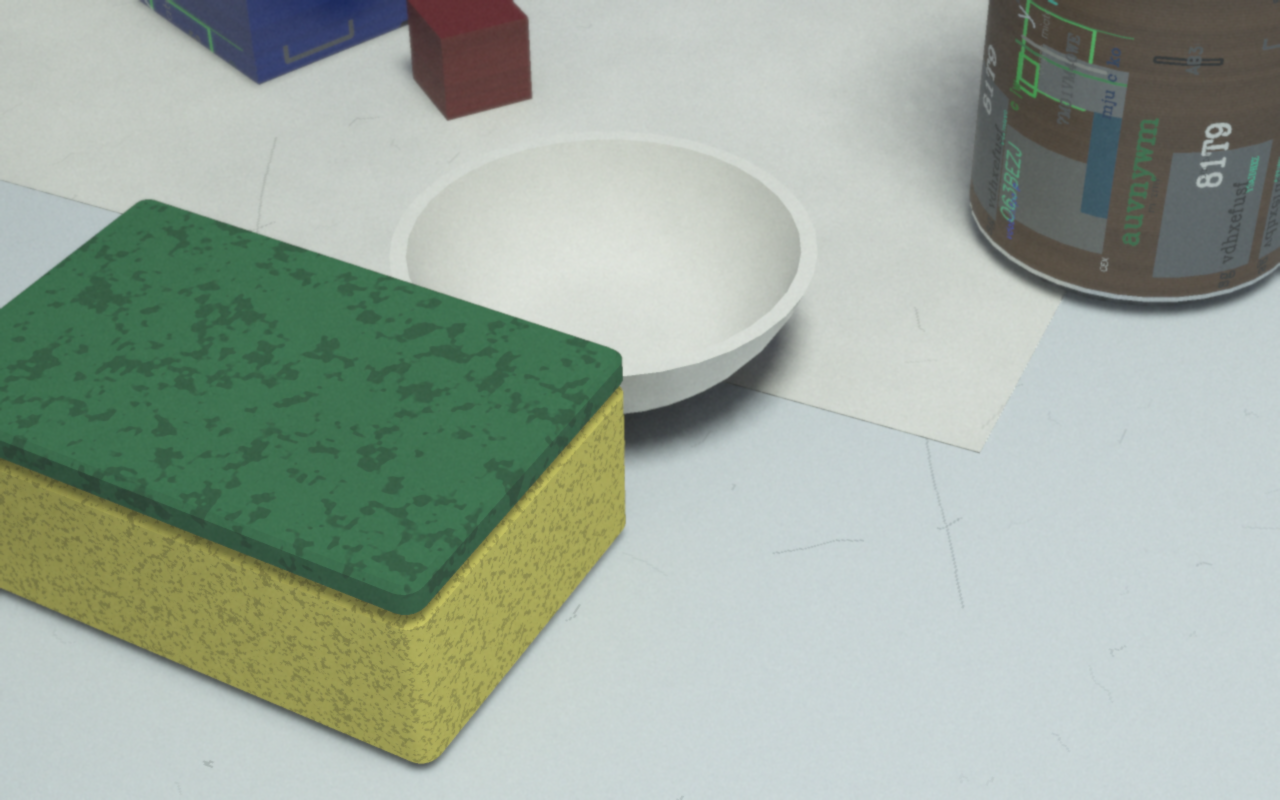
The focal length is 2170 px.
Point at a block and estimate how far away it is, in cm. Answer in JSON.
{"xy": [470, 54], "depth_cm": 47.2}
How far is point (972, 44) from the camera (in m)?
0.50
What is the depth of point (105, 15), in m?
0.52
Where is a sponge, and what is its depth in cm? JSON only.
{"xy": [301, 471], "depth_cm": 32.9}
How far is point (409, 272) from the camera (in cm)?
39.4
